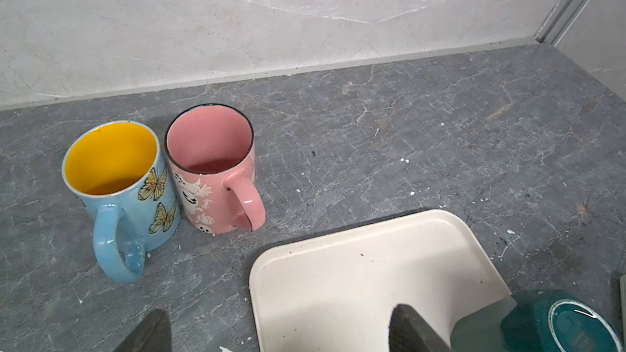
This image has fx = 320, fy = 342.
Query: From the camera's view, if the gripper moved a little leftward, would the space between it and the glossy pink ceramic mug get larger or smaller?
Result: Smaller
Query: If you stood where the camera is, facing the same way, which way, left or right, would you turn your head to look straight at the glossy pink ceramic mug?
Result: Left
